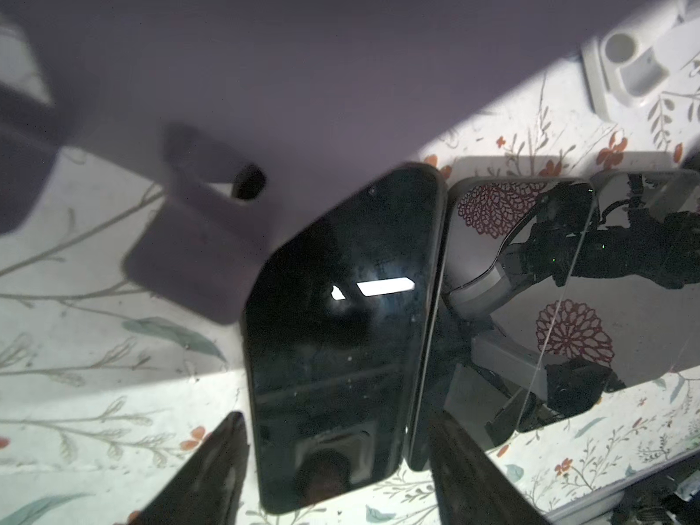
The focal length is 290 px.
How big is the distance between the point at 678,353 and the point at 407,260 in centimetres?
24.2

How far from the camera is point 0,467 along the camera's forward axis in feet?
0.308

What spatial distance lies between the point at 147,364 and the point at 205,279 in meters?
0.036

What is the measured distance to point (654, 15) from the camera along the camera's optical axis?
0.303 ft

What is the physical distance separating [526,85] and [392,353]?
0.355 feet

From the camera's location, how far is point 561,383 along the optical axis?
0.178m

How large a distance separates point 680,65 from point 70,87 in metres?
0.222

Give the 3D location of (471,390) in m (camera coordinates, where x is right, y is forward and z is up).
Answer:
(0.061, 0.151, -0.061)

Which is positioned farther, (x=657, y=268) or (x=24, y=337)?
(x=657, y=268)

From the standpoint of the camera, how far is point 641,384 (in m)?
0.233

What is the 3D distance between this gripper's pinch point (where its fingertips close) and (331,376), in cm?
2.4

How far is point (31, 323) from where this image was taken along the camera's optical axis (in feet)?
0.271

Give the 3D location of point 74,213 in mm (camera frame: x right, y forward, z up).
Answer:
(-75, 77, 12)

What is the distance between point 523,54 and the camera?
0.103 metres

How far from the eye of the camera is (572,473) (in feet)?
0.817

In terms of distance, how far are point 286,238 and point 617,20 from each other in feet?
0.418

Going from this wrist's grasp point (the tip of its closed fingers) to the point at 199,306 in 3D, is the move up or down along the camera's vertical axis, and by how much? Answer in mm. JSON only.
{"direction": "up", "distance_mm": 36}

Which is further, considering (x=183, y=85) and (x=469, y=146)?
(x=469, y=146)

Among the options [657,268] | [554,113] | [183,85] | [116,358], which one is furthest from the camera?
[657,268]

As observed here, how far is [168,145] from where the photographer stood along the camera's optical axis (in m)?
0.078

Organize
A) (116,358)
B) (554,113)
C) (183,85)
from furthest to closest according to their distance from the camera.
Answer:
(554,113) → (116,358) → (183,85)

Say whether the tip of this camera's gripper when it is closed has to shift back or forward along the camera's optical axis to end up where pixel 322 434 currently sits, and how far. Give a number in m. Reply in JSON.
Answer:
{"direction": "forward", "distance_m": 0.032}

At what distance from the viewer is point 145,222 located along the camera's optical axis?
0.273 ft

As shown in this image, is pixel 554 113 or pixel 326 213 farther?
pixel 554 113

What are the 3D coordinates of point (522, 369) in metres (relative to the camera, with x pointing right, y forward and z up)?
(0.091, 0.159, -0.053)

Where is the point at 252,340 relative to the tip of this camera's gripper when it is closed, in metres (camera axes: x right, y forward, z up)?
(-0.031, 0.008, 0.025)

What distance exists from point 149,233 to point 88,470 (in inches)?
3.55
